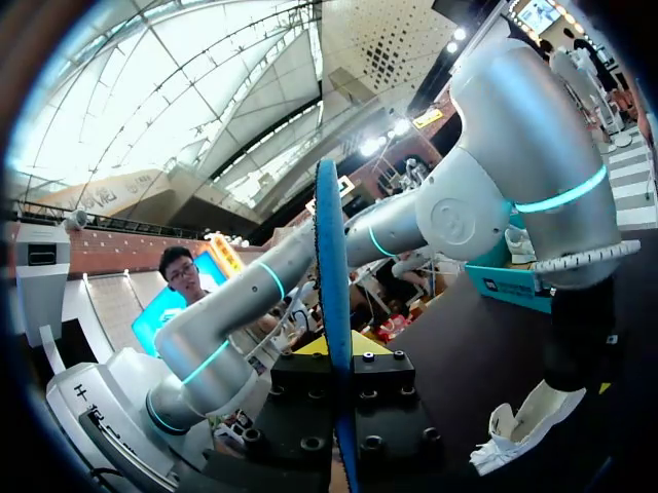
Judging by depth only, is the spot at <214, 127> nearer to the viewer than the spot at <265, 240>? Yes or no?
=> Yes.
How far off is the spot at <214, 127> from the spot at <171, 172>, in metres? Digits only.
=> 1.44
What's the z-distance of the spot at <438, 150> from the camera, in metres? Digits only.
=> 5.27
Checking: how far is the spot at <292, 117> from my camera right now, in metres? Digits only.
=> 5.23
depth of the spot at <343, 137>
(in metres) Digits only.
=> 5.97
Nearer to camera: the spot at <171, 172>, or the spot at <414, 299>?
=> spot at <414, 299>
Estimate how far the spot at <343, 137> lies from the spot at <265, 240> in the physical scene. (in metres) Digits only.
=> 4.30
